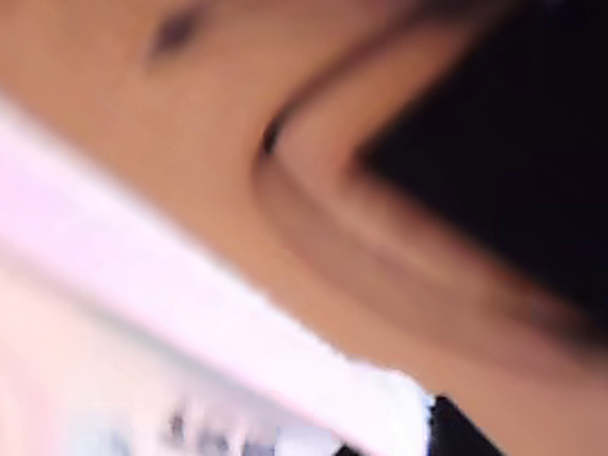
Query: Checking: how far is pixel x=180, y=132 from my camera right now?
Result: about 16.0 in
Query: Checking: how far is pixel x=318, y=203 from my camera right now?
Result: about 15.1 in
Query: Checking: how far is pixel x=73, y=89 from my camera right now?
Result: about 16.6 in
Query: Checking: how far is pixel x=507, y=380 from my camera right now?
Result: about 13.3 in
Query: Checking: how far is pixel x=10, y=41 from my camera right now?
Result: about 17.3 in
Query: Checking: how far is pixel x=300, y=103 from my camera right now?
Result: about 16.4 in
